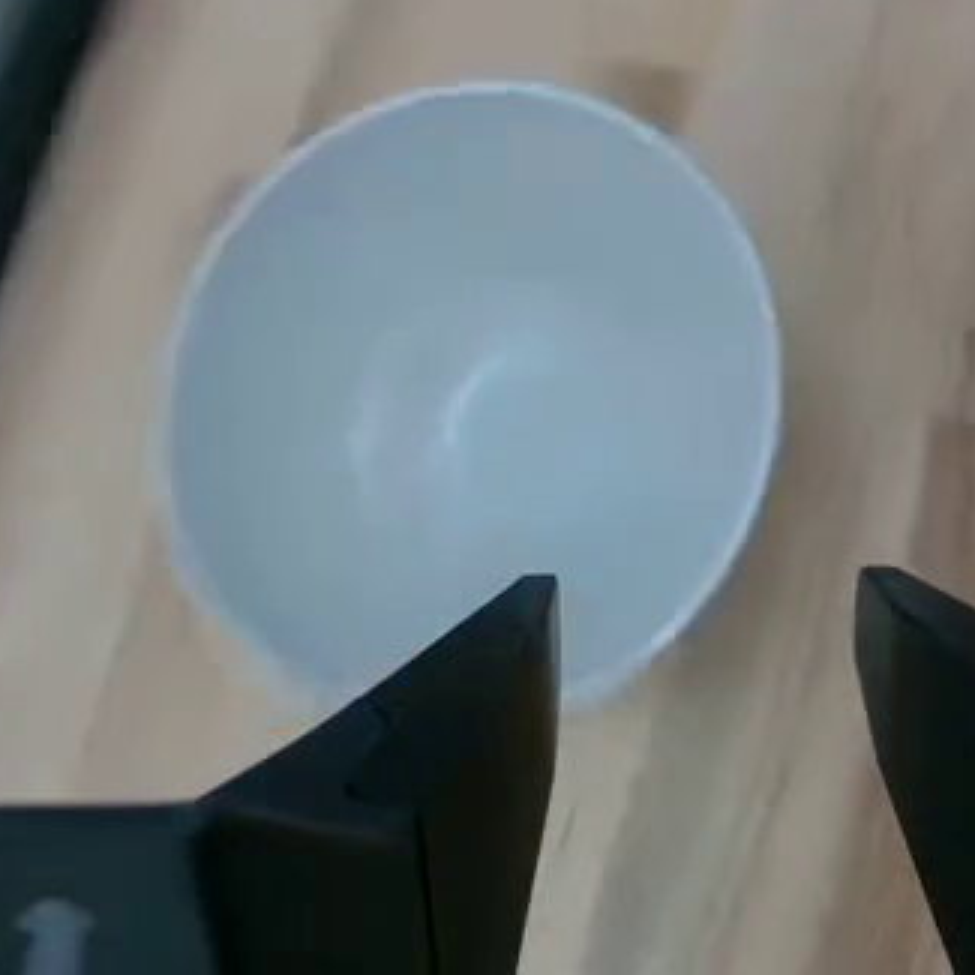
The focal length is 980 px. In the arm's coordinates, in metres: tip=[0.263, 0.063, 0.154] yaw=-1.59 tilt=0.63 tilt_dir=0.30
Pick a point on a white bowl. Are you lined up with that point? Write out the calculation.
White bowl: at (475, 373)
Spot straight below the gripper: (785, 656)
Offset right in the picture ≈ -0.085 m
Offset up in the picture ≈ 0.081 m
Picture right, in the arm's axes = (cos(yaw), sin(yaw)) = (cos(-1.59), sin(-1.59)) = (-0.019, -1.000)
Picture up, in the arm's axes = (-sin(yaw), cos(yaw)) = (1.000, -0.019)
Move = offset right × picture right + offset up × picture up = -0.085 × (-0.019, -1.000) + 0.081 × (1.000, -0.019) = (0.083, 0.083) m
New position = tip + move = (0.263, 0.063) + (0.083, 0.083) = (0.346, 0.146) m
Distance to move = √(0.083² + 0.083²) = 0.117 m
Lined up (within 0.02 m)? 0.117 ≥ 0.02, so no
